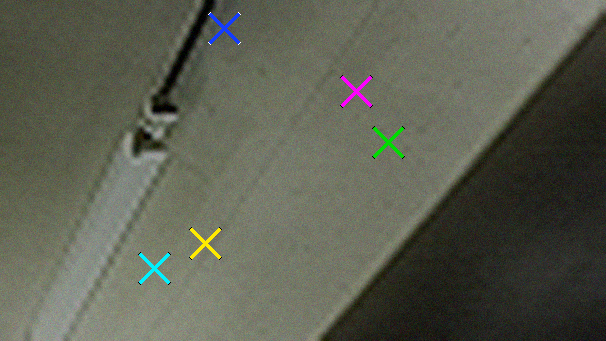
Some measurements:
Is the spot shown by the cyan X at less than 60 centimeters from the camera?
no
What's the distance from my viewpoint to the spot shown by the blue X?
Roughly 74.4 centimeters.
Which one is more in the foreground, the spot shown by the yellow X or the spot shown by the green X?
The spot shown by the green X, by the look of it.
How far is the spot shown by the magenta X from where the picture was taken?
The spot shown by the magenta X sits about 75.1 centimeters away.
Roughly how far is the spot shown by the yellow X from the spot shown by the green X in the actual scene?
Just about 34.4 centimeters.
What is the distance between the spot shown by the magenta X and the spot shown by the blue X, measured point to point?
About 19.0 centimeters.
